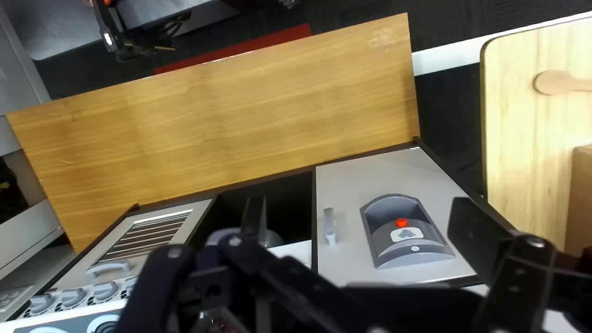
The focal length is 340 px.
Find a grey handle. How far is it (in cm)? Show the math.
Position in the image: (114, 265)
Endpoints: (86, 272), (129, 264)
Apparent size = sqrt((129 - 86)^2 + (272 - 264)^2) = 44 px
Actual size: about 9.4 cm
Distance = focal length * actual size / apparent size = 340 * 9.4 / 44 = 72.6 cm
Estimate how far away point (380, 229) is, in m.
0.54
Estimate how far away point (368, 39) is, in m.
0.89
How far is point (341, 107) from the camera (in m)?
0.95
